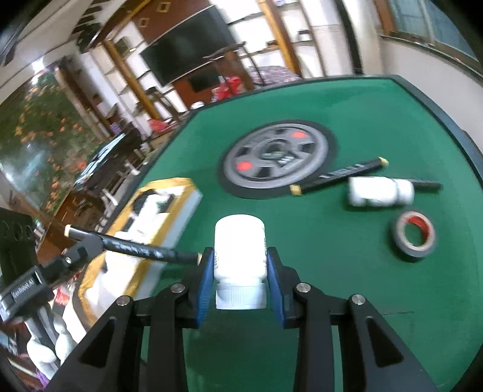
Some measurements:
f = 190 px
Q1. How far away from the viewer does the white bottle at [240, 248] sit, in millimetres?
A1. 104 millimetres

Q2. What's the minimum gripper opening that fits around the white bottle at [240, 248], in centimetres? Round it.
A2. 3 centimetres

